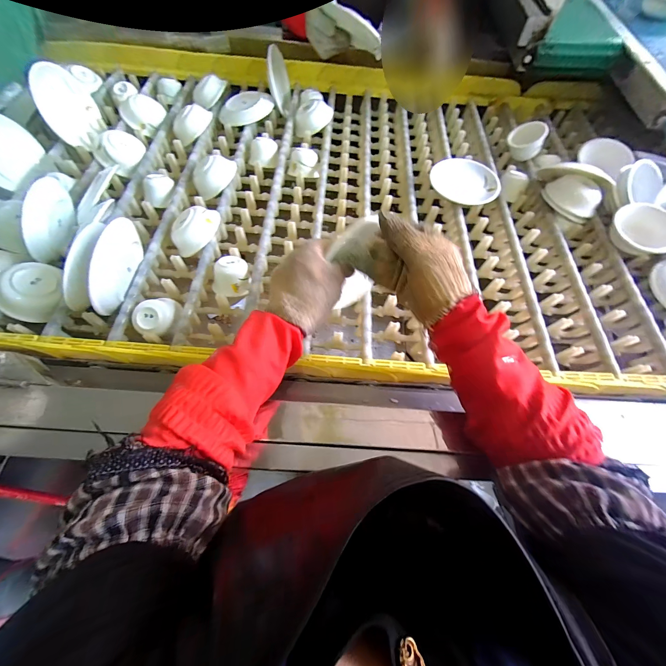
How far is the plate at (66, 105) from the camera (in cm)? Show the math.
Edges: (30, 66), (97, 141)
True span: about 23.9 cm
Apparent span = sqrt((97 - 30)^2 + (141 - 66)^2) = 101 px
Focal length: about 290 px
Distance = focal length * true span / apparent span = 290 * 23.9 / 101 = 68.6 cm
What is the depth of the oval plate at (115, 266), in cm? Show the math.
Edges: (132, 222), (92, 308)
True span: about 15.5 cm
Apparent span = sqrt((132 - 92)^2 + (308 - 222)^2) = 95 px
Distance = focal length * true span / apparent span = 290 * 15.5 / 95 = 47.3 cm
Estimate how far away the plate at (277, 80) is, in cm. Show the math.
Edges: (272, 43), (285, 116)
True span: about 20.1 cm
Apparent span = sqrt((285 - 272)^2 + (116 - 43)^2) = 74 px
Distance = focal length * true span / apparent span = 290 * 20.1 / 74 = 78.8 cm
